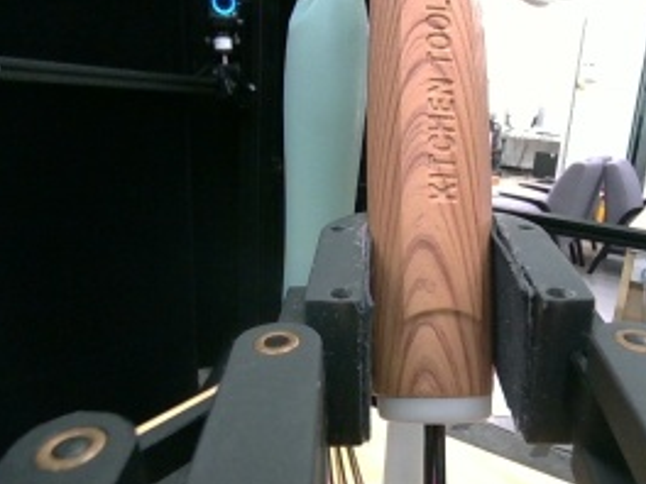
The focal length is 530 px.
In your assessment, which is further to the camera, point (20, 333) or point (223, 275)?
point (223, 275)

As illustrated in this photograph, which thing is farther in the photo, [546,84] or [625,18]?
[546,84]

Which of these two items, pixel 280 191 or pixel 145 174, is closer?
pixel 145 174

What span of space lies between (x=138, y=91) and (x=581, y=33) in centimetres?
404.4

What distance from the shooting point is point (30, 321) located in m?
1.208

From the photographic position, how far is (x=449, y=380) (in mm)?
89

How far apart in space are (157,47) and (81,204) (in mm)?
391

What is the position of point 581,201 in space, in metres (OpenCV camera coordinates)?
(1.642, -0.258, 3.192)

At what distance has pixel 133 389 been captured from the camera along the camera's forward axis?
1.443 metres

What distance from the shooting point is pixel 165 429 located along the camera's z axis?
6.8 cm

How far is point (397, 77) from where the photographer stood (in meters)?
0.099

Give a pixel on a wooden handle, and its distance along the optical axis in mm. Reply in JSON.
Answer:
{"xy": [429, 172], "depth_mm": 94}

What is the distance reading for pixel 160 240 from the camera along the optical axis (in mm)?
1394

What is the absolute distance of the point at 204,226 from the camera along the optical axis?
148.0 cm

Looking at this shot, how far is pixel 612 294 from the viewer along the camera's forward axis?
2920 mm

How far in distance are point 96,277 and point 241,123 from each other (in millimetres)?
523

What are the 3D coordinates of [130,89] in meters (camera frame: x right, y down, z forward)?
(-0.411, -0.333, 1.224)

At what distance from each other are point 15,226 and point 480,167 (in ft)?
3.990
